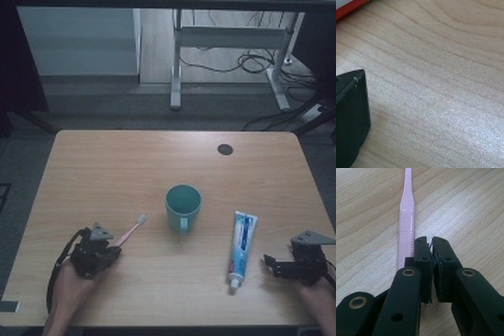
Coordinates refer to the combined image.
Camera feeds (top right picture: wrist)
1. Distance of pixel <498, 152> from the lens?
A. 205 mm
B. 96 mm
B.
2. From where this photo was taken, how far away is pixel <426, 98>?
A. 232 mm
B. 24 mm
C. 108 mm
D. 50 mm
C.
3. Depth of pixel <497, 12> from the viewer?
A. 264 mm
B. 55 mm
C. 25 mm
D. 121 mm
D.
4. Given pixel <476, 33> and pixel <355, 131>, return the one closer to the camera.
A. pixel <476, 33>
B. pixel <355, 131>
B.
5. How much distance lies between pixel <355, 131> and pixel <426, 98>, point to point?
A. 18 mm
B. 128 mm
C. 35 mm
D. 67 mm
C.
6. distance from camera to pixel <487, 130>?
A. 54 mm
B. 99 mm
B.
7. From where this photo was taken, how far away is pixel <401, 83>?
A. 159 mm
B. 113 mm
B.
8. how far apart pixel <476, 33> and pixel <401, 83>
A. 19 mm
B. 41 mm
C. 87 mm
B.
